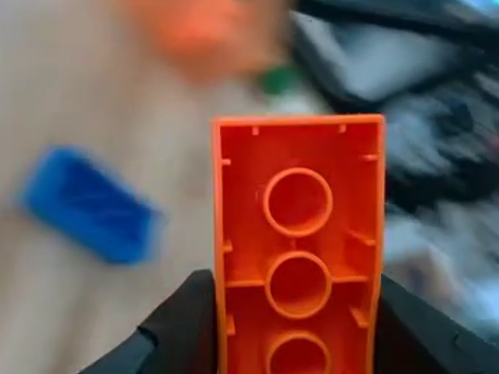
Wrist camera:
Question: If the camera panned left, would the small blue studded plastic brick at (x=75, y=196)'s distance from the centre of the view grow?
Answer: no

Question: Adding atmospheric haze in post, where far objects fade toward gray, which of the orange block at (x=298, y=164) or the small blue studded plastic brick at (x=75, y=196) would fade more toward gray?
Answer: the small blue studded plastic brick

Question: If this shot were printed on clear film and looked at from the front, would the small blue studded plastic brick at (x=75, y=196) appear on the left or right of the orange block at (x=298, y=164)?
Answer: left

